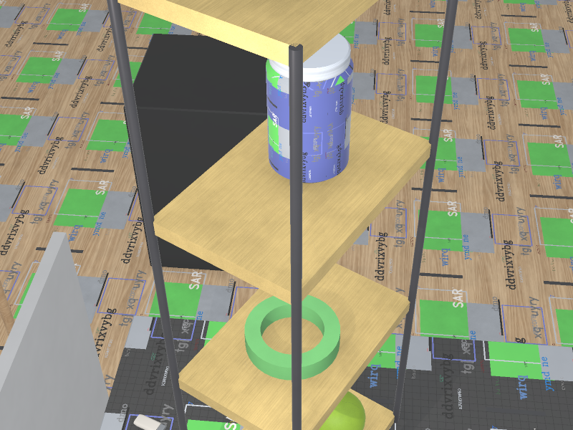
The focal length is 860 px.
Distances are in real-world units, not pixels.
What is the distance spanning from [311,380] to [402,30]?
2.911 meters

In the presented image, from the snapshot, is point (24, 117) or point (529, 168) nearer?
point (529, 168)

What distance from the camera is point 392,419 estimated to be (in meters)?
1.241

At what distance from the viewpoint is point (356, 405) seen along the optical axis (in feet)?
3.875

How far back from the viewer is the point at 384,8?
3.825m

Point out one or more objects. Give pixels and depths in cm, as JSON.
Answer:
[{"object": "jar", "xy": [318, 112], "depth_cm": 79.3}]

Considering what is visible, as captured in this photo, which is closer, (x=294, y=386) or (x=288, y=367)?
(x=294, y=386)

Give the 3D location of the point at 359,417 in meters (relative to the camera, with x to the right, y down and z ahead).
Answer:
(0.101, 0.278, 1.177)

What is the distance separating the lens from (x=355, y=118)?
36.88 inches

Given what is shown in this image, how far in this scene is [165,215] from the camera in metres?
0.826

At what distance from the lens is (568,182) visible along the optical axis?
2.949 meters

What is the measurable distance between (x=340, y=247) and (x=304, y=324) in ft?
0.901

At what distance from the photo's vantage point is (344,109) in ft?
2.656

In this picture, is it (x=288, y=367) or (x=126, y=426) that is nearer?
(x=288, y=367)

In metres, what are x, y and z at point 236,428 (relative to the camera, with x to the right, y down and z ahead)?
(-0.074, 0.312, 1.253)

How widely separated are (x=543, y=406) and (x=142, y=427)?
59.4cm

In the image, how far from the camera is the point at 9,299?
8.466 ft

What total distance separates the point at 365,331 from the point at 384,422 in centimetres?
25.7
